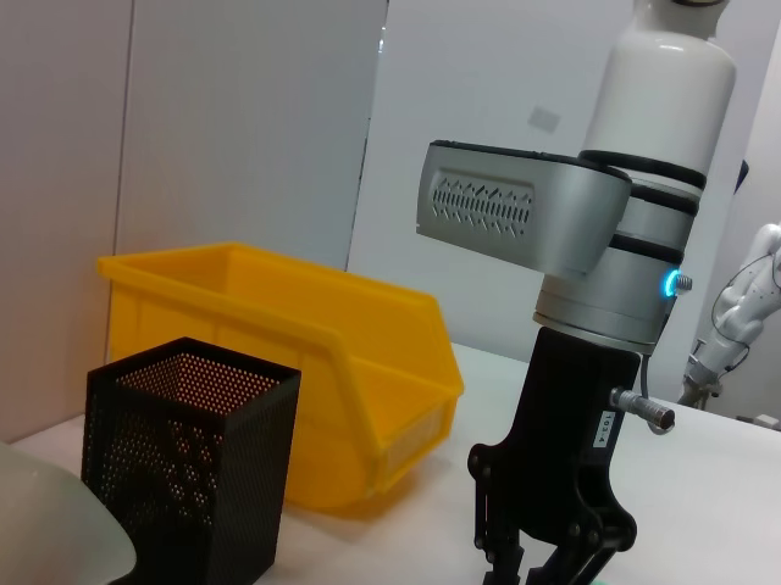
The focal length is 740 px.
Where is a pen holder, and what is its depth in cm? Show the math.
Position in the image: (184, 469)
Edges: (81, 456), (287, 470)
Size in pixels = sqrt((287 - 81)^2 + (470 - 456)^2) = 206 px
Real size ≈ 9.7 cm
Distance from the camera = focal length * real size / size in pixels = 740 * 9.7 / 206 = 34.8 cm
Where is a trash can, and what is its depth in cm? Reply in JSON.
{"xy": [255, 466], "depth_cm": 34.5}
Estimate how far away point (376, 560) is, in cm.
41.8
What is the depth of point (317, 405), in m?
0.428
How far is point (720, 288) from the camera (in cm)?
221.3
